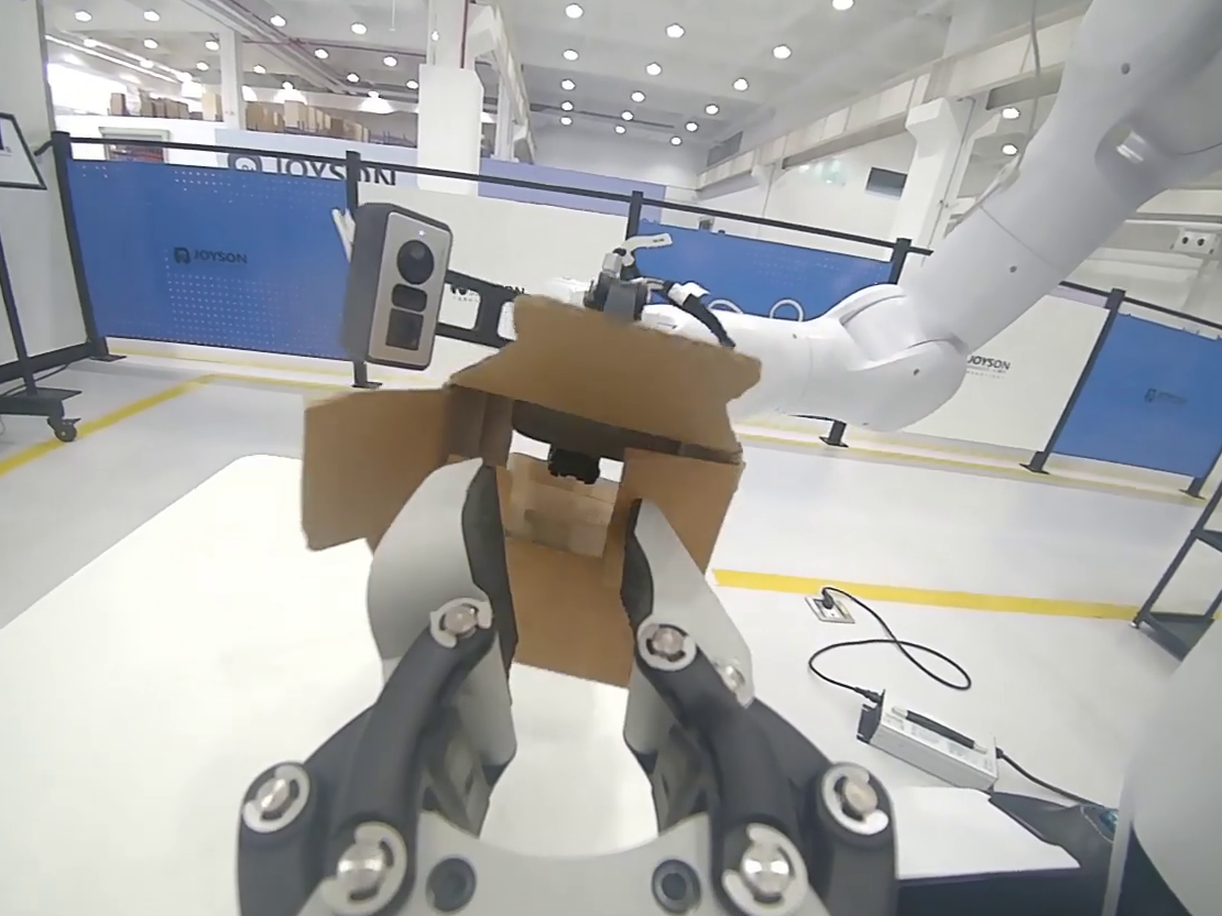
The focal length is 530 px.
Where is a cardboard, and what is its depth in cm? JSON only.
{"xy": [585, 382], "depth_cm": 11.0}
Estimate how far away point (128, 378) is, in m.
2.695
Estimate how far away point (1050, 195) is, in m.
0.334
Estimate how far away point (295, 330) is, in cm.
288.5
